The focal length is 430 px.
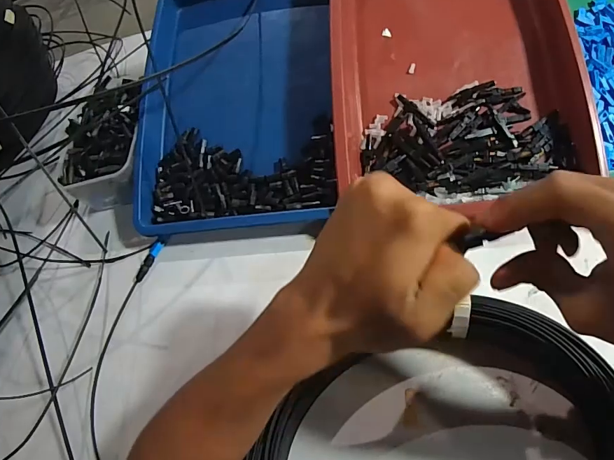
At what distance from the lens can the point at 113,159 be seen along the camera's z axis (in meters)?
0.445

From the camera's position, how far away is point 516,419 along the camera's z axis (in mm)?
296

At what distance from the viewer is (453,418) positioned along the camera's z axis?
1.012 feet

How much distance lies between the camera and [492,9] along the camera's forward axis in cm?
42.8

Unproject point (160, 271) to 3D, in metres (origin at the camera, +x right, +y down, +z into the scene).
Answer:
(-0.157, 0.043, 0.436)

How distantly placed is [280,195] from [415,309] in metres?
0.270

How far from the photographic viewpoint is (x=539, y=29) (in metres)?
0.413

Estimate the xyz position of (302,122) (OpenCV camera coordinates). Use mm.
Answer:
(-8, -112, 447)

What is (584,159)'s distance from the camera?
0.360m

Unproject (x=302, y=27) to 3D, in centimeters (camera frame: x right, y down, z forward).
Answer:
(-1.6, -23.6, 47.1)

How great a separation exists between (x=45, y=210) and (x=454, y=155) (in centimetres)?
53.3

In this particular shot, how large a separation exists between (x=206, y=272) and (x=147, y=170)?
132 millimetres

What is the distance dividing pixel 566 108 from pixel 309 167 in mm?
283

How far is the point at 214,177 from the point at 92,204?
186 mm

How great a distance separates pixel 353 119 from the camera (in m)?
0.430

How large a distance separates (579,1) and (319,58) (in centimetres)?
35.1

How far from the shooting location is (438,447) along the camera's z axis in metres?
0.298

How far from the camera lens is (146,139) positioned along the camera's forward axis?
453 millimetres
